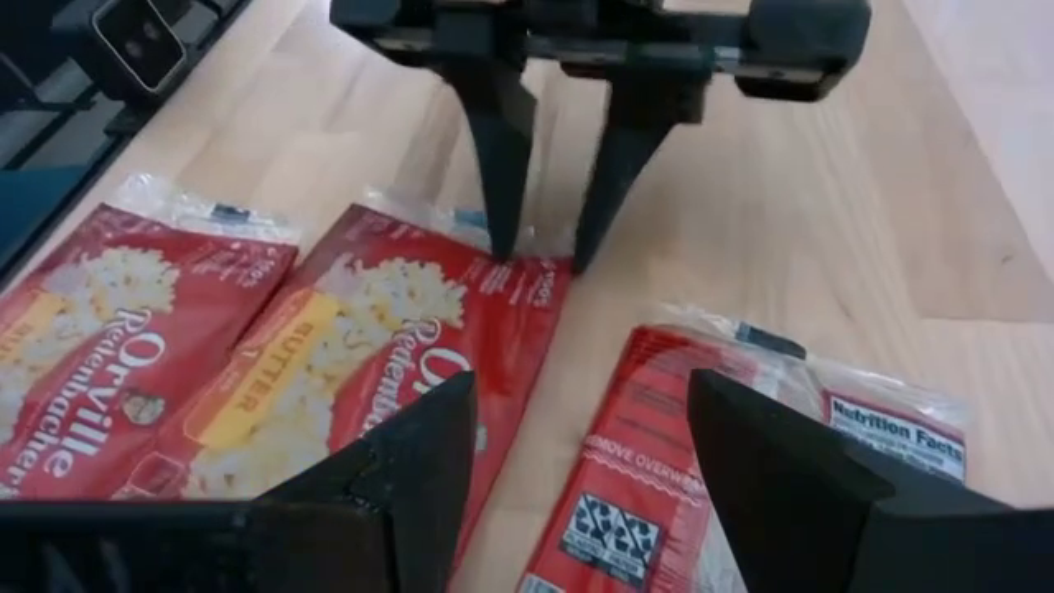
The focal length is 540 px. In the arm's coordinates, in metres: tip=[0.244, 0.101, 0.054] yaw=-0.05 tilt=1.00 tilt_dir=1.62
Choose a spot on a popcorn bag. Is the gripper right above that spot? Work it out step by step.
Popcorn bag: at (634, 534)
Going straight down, the gripper lands at: (593, 470)
Gap right in the image: about 0.010 m
Gap up in the image: about -0.017 m
Image right, in the arm's axes = (cos(yaw), sin(yaw)) = (cos(-0.05), sin(-0.05)) = (0.999, -0.050)
Image up, in the arm's axes = (-sin(yaw), cos(yaw)) = (0.050, 0.999)
Move = gap right * image right + gap up * image up = 0.010 * (0.999, -0.050) + (-0.017) * (0.050, 0.999) = (0.009, -0.017) m
Goal = tip + move = (0.244, 0.101) + (0.009, -0.017) = (0.253, 0.084) m
Length of the move = sqrt(0.009^2 + (-0.017)^2) = 0.019 m
Lined up (within 0.02 m)? 0.019 < 0.02, so yes
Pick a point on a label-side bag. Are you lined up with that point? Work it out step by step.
Label-side bag: at (125, 318)
Going straight down, the gripper lands at: (593, 470)
Gap right in the image: about -0.165 m
Gap up in the image: about 0.059 m
Image right, in the arm's axes = (cos(yaw), sin(yaw)) = (cos(-0.05), sin(-0.05)) = (0.999, -0.050)
Image up, in the arm's axes = (-sin(yaw), cos(yaw)) = (0.050, 0.999)
Move = gap right * image right + gap up * image up = -0.165 * (0.999, -0.050) + 0.059 * (0.050, 0.999) = (-0.162, 0.067) m
Goal = tip + move = (0.244, 0.101) + (-0.162, 0.067) = (0.082, 0.168) m
Length of the move = sqrt((-0.162)^2 + 0.067^2) = 0.175 m
Lined up (within 0.02 m)? 0.175 >= 0.02, so no
